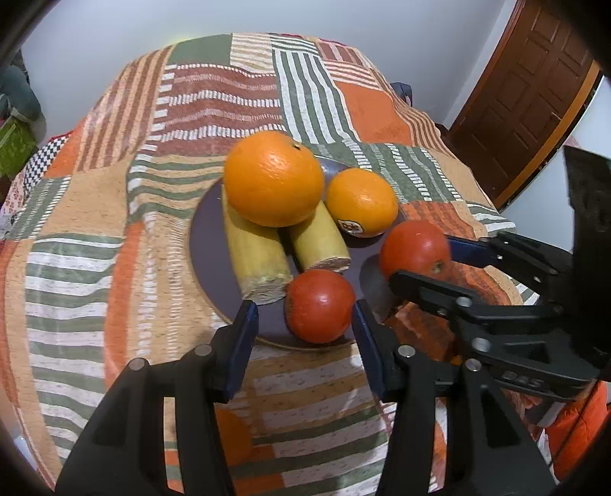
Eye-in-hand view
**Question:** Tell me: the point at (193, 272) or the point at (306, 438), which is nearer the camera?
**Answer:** The point at (306, 438)

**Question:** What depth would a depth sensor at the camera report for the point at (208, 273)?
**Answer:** 6.1 in

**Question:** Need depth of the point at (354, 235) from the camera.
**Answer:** 7.3 in

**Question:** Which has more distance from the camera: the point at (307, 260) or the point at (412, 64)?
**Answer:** The point at (412, 64)

